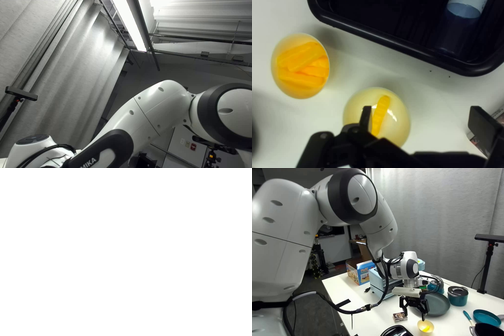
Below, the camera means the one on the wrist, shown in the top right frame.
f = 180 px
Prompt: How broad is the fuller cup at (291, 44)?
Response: 7.6 cm

